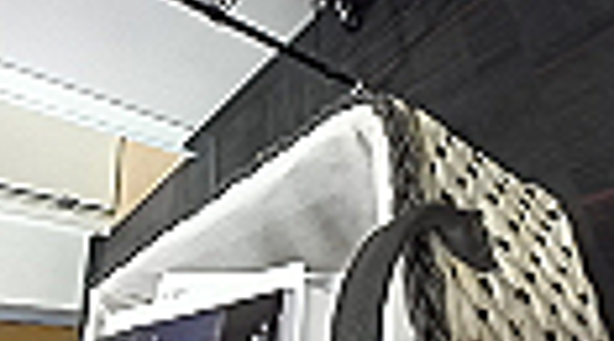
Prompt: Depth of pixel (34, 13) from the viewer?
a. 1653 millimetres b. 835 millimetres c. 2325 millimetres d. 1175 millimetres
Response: a

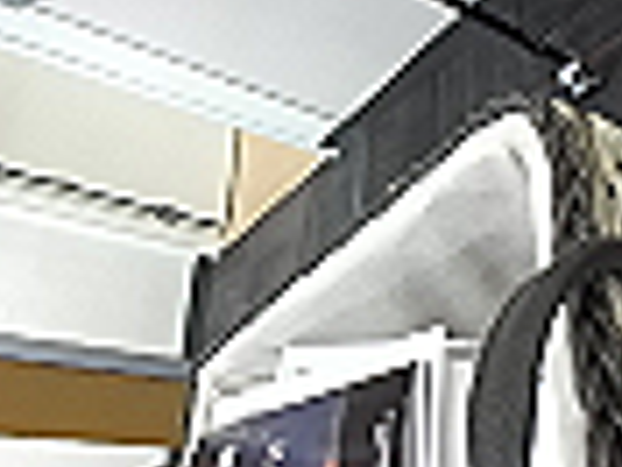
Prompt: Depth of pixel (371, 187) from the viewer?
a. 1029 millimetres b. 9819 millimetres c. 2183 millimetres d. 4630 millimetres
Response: c

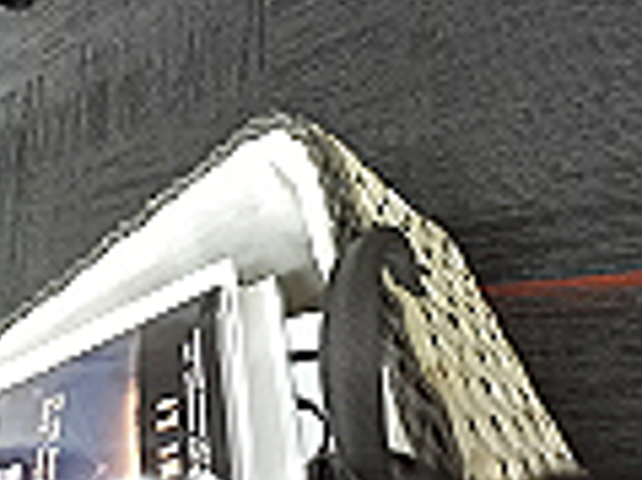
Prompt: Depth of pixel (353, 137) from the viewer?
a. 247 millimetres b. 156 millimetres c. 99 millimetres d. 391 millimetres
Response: d

